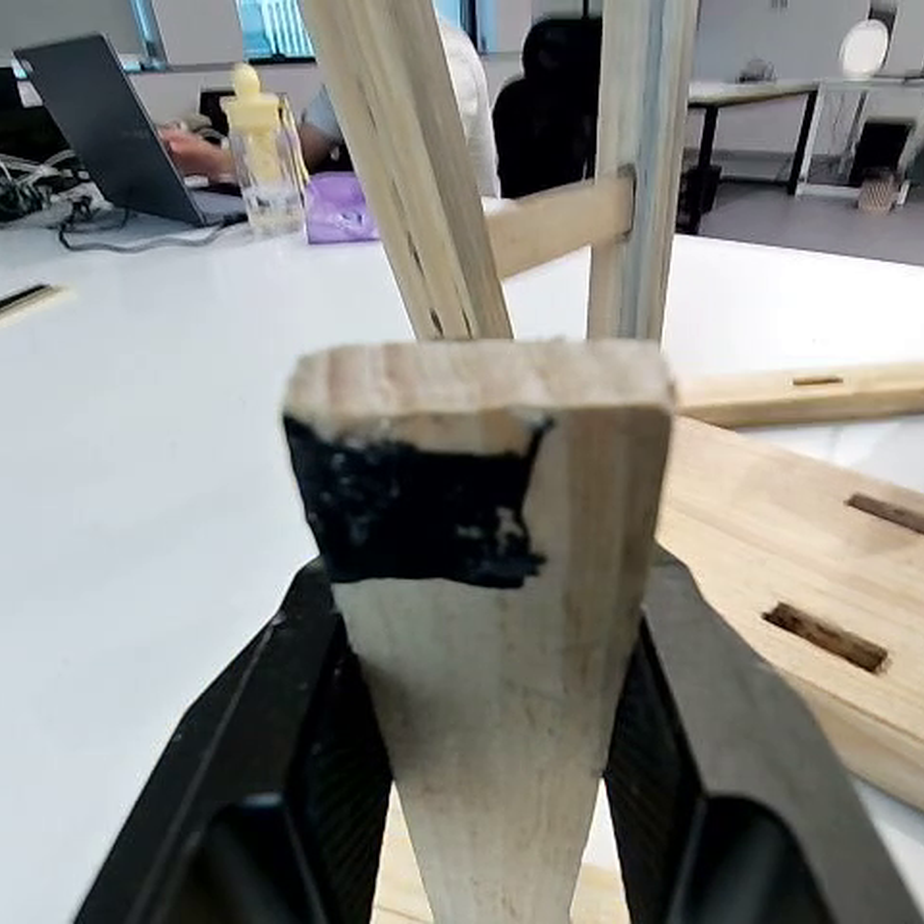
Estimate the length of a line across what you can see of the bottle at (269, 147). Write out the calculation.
Actual size ~ 8.2 cm
Opposite edges: (234, 154), (296, 142)
Size in the image = sqrt((296 - 234)**2 + (154 - 142)**2) = 63 px
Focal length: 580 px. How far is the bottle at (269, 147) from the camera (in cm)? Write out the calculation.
Distance from the camera = focal length * actual size / size in the image = 580 * 8.2 / 63 = 75.5 cm
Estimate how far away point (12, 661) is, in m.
0.239
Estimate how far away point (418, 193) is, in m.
0.176
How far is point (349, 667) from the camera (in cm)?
6.2
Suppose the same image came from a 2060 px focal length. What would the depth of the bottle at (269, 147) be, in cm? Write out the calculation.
Distance from the camera = focal length * actual size / size in the image = 2060 * 8.2 / 63 = 268.1 cm
